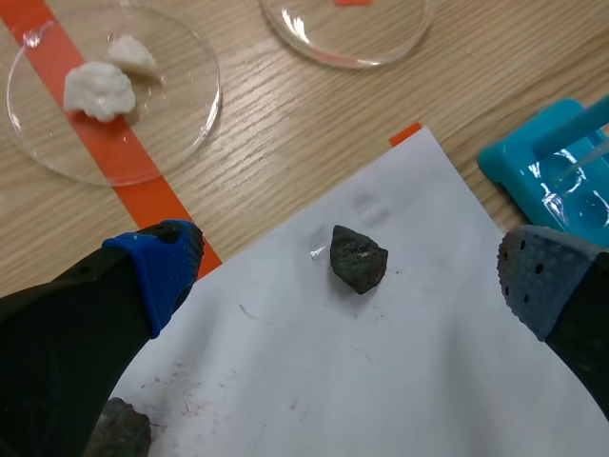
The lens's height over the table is 160 millimeters.
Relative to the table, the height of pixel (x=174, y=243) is 61 millimeters.
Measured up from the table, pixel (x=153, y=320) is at 59 millimeters.
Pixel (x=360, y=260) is 18 millimeters above the table.
